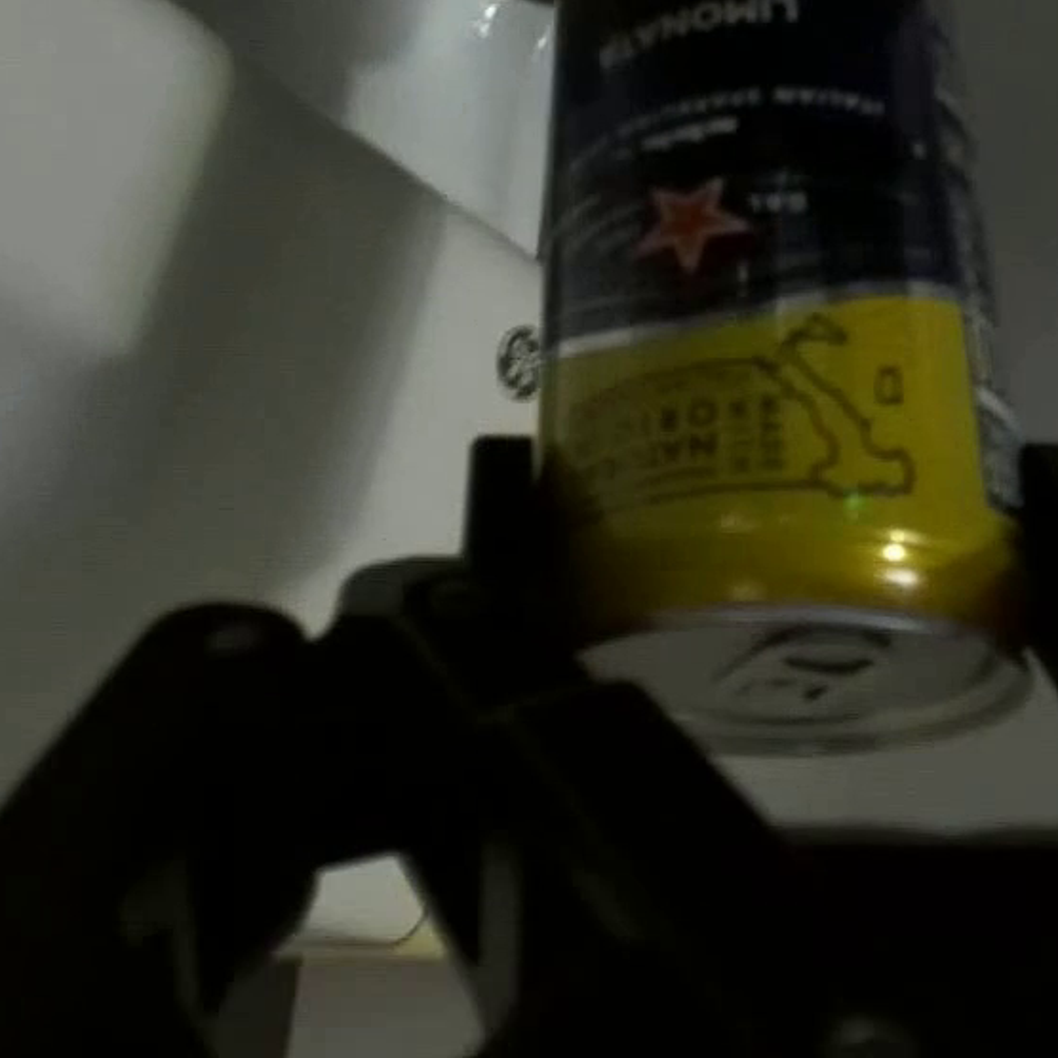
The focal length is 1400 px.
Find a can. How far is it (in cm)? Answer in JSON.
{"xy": [775, 408], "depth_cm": 14.6}
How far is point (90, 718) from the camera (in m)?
0.10
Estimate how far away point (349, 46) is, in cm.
35.3
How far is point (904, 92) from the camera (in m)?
0.17
